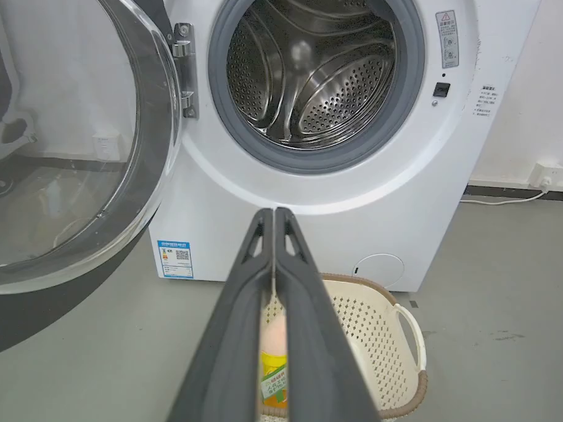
Operator: I'm trying to figure out if pixel 542,36 or pixel 419,361 is closer to the camera. Which?
Robot: pixel 419,361
Operator: How much is the distance from pixel 111,354 to pixel 419,361?
Robot: 546 mm
Operator: From the camera, how far is pixel 422,42?
Robot: 434 mm
Operator: How distant is pixel 353,244 from pixel 542,36?
Robot: 931 mm
Operator: Estimate the distance between the camera and pixel 111,354.
Robot: 575 mm
Operator: Is pixel 482,271 at a shallower depth than pixel 353,244?
Robot: no
Operator: How far does the camera sit from pixel 534,196?
Robot: 1170 mm
